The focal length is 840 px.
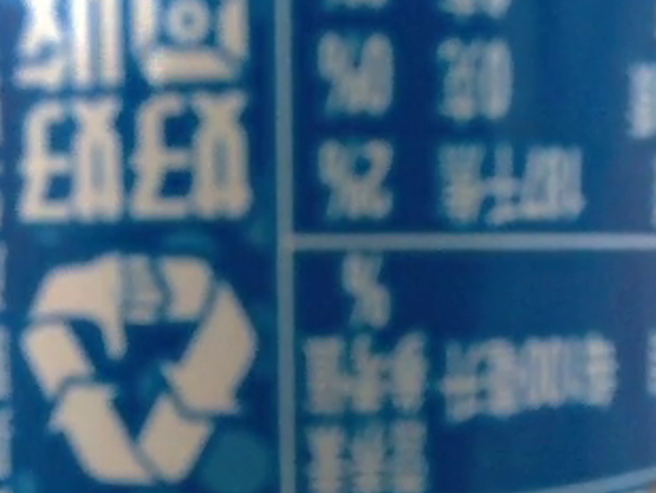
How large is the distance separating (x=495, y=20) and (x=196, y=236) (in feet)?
0.071

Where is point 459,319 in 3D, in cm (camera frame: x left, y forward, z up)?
(-0.8, 4.9, -0.4)

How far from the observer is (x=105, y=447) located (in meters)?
0.047

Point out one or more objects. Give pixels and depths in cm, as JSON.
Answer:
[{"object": "blue-labelled plastic bottle", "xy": [257, 256], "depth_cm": 4.7}]

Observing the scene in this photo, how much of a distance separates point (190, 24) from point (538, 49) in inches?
0.81

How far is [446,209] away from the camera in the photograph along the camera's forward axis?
0.049 meters

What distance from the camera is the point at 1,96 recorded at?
4.9 cm

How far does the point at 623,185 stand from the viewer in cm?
5.4

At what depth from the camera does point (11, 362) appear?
0.048 metres

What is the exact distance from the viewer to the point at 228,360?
0.047m

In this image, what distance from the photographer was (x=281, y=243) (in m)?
0.047

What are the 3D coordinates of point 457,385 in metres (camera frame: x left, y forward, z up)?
(-0.008, 0.049, -0.008)

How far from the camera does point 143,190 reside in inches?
1.87
